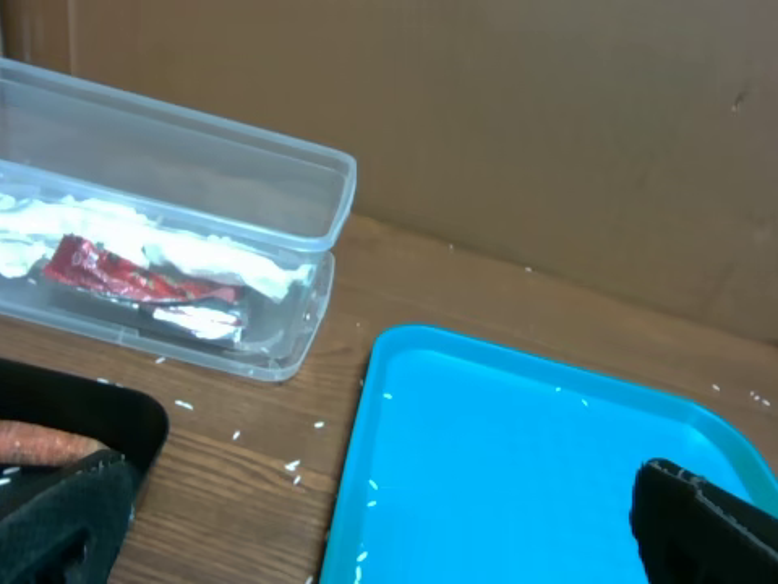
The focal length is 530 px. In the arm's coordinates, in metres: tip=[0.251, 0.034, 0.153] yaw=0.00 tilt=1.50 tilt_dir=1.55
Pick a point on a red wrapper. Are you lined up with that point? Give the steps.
Red wrapper: at (107, 271)
Spot straight below the gripper: below the picture
Error right in the picture ≈ -0.148 m
Error up in the picture ≈ 0.231 m
Picture right, in the arm's axes = (cos(yaw), sin(yaw)) = (cos(0.00), sin(0.00)) = (1.000, 0.000)
Picture up, in the arm's axes = (-sin(yaw), cos(yaw)) = (0.000, 1.000)
Move = error right × picture right + error up × picture up = -0.148 × (1.000, 0.000) + 0.231 × (0.000, 1.000) = (-0.148, 0.231) m
Goal = tip + move = (0.251, 0.034) + (-0.148, 0.231) = (0.103, 0.265) m
Distance to move = √((-0.148)² + 0.231²) = 0.274 m
Lined up (within 0.02 m)? 0.274 ≥ 0.02, so no
